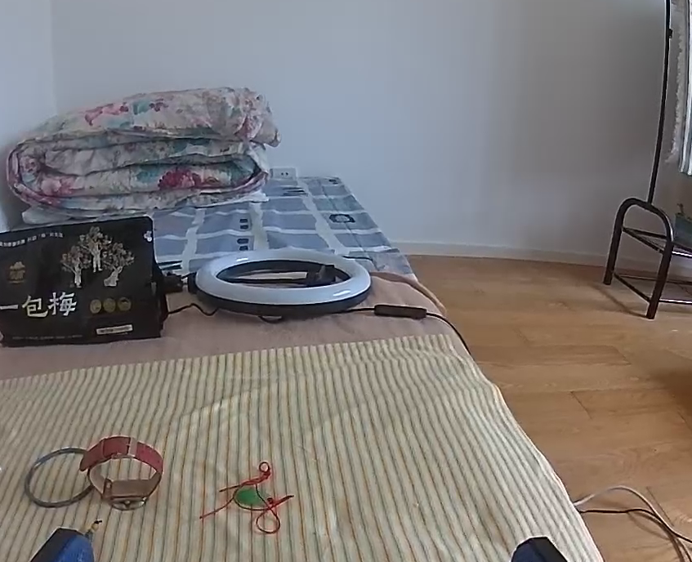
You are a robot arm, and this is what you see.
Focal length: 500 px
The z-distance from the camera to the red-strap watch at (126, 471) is thirty-six centimetres.
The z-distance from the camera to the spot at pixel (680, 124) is one hundred fifty-three centimetres.
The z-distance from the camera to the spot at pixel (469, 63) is one hundred seventy-six centimetres.
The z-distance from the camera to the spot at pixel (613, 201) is two hundred four centimetres.
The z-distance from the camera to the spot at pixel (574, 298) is one hundred seventy-three centimetres.
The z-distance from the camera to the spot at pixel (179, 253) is ninety-six centimetres.
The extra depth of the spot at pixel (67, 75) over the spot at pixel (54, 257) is ninety-seven centimetres.
